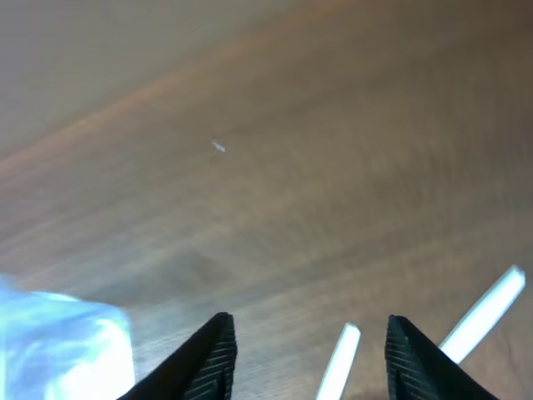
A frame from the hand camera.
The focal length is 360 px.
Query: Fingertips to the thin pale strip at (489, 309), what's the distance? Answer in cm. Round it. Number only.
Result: 16
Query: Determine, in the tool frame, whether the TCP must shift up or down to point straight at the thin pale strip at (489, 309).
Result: down
